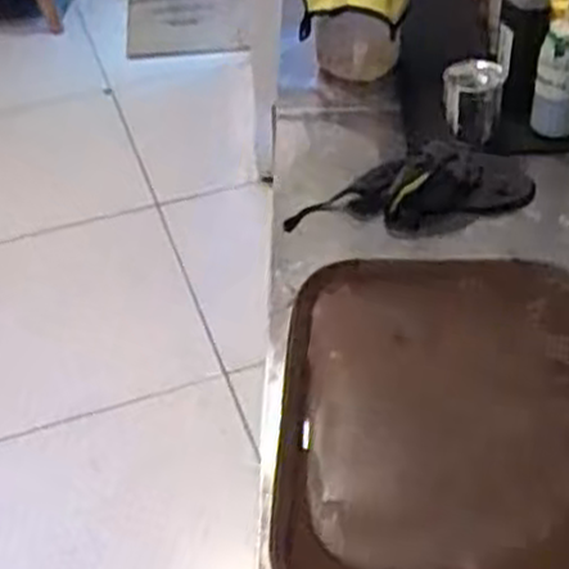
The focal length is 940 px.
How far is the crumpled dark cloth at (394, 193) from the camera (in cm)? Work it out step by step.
Opposite edges: (283, 223), (524, 168)
Physical size ~ 27.7 cm
Size in pixels = sqrt((524 - 283)**2 + (223 - 168)**2) = 247 px
Distance = focal length * physical size / size in pixels = 940 * 27.7 / 247 = 105.4 cm
